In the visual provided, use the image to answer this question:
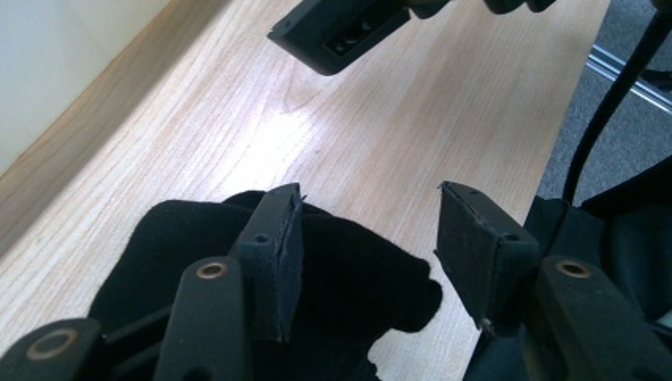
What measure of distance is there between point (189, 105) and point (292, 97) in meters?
0.05

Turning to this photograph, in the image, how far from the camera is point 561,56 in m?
0.21

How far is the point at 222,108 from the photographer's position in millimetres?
170

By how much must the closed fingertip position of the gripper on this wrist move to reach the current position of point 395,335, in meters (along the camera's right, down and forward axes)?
(0.017, 0.058, 0.042)

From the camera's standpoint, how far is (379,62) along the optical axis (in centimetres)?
18.9

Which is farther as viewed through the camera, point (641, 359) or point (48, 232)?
point (48, 232)

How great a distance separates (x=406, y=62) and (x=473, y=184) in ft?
0.25

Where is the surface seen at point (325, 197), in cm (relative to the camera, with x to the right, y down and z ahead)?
(-0.5, 0.3, 16.7)

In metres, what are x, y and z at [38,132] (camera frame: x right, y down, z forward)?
(-0.130, -0.025, 0.149)

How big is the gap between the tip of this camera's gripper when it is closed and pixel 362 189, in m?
0.06

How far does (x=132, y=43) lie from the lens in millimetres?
172

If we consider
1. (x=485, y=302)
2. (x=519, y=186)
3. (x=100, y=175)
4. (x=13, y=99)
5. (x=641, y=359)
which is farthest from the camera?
(x=519, y=186)

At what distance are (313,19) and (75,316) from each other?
148 mm

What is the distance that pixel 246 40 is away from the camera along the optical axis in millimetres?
181

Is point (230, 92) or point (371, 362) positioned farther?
point (230, 92)

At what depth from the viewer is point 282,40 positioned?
0.11 meters

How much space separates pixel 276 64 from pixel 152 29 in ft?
0.21

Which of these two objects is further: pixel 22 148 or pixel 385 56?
pixel 385 56

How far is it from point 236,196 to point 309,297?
0.06 m

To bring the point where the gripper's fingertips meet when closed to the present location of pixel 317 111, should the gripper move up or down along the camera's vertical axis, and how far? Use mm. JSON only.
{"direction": "up", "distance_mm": 48}

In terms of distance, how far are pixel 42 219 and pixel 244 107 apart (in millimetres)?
101

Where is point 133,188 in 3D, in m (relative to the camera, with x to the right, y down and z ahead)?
(-0.092, -0.001, 0.155)

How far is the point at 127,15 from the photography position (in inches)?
6.12

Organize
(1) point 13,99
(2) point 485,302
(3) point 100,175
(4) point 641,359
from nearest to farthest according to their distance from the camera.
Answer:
(4) point 641,359, (2) point 485,302, (1) point 13,99, (3) point 100,175

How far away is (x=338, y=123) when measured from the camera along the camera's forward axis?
0.581 ft

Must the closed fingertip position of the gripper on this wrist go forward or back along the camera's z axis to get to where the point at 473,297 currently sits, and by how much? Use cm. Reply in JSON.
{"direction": "back", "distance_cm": 3.0}

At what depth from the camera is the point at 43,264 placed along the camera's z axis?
143mm
